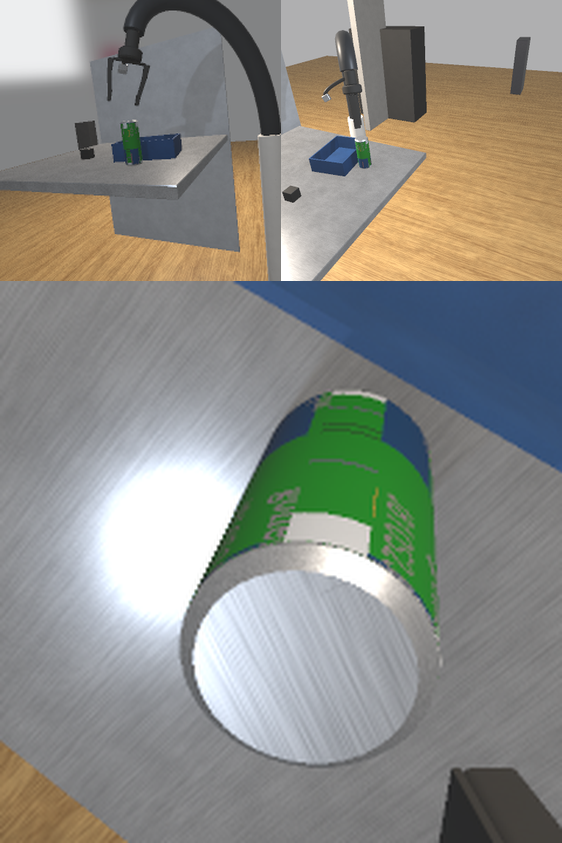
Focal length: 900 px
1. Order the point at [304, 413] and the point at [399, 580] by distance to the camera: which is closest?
the point at [399, 580]
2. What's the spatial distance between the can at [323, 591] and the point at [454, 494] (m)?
0.140 m
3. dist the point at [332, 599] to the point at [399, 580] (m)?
0.013 m
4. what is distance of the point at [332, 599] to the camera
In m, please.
0.180 m
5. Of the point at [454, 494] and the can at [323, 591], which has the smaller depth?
the can at [323, 591]
